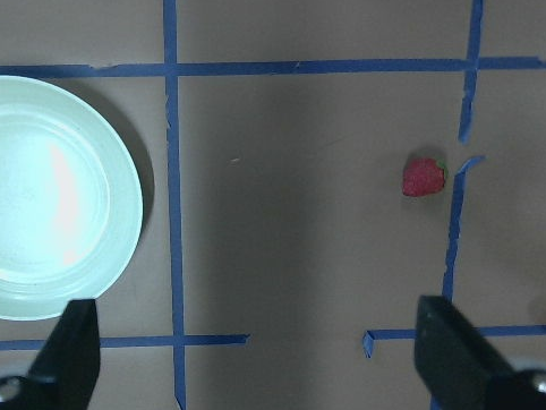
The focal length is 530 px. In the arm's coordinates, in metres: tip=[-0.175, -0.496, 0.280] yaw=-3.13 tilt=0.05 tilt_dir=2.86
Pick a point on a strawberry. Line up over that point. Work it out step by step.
Strawberry: pixel (424, 177)
Going straight down, the gripper lands at: (224, 155)
Offset right in the picture ≈ 0.157 m
Offset up in the picture ≈ -0.015 m
Picture right, in the arm's axes = (cos(yaw), sin(yaw)) = (cos(-3.13), sin(-3.13)) = (-1.000, -0.012)
Picture up, in the arm's axes = (-sin(yaw), cos(yaw)) = (0.012, -1.000)
Move = offset right · picture right + offset up · picture up = 0.157 · (-1.000, -0.012) + (-0.015) · (0.012, -1.000) = (-0.157, 0.013) m
Target = tip + move = (-0.175, -0.496) + (-0.157, 0.013) = (-0.332, -0.483) m
Distance to move = √((-0.157)² + 0.013²) = 0.158 m
Lined up before moving (within 0.02 m)? 0.158 ≥ 0.02, so no
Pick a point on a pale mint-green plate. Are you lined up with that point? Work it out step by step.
Pale mint-green plate: pixel (16, 203)
Going straight down, the gripper lands at: (224, 155)
Offset right in the picture ≈ -0.173 m
Offset up in the picture ≈ -0.036 m
Picture right, in the arm's axes = (cos(yaw), sin(yaw)) = (cos(-3.13), sin(-3.13)) = (-1.000, -0.012)
Picture up, in the arm's axes = (-sin(yaw), cos(yaw)) = (0.012, -1.000)
Move = offset right · picture right + offset up · picture up = -0.173 · (-1.000, -0.012) + (-0.036) · (0.012, -1.000) = (0.173, 0.038) m
Target = tip + move = (-0.175, -0.496) + (0.173, 0.038) = (-0.002, -0.458) m
Distance to move = √(0.173² + 0.038²) = 0.177 m
Lined up (within 0.02 m)? 0.177 ≥ 0.02, so no
